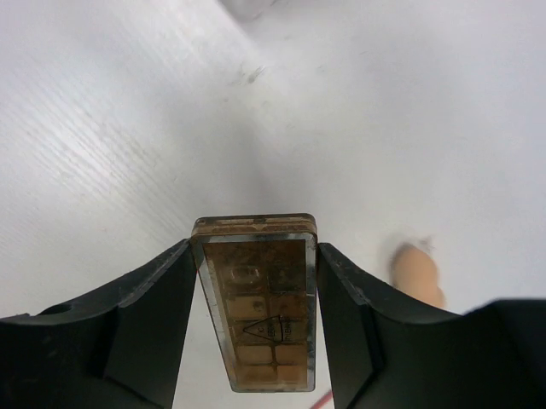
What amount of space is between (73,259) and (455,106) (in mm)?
298

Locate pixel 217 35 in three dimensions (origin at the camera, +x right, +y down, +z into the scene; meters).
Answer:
(-0.033, -0.108, 0.206)

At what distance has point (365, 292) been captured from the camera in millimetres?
87

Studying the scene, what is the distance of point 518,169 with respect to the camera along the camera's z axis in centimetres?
26.8

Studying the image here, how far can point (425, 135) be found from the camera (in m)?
0.247

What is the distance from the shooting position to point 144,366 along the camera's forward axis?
3.41 inches

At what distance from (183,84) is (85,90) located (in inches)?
2.35

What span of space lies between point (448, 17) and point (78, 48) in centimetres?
23.9

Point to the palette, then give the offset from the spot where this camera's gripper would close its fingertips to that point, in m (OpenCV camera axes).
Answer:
[256,307], offset (-0.001, 0.029, 0.007)

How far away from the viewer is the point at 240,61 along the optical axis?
0.212 m

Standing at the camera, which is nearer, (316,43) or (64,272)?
(316,43)

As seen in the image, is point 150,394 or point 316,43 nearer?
point 150,394

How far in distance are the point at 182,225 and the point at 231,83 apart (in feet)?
0.338

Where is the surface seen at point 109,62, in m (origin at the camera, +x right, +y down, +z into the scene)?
(-0.098, -0.090, 0.201)

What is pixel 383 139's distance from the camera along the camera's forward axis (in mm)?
243

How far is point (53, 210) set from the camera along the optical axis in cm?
22.3

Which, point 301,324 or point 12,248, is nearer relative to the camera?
point 301,324

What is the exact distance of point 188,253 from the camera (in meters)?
0.134
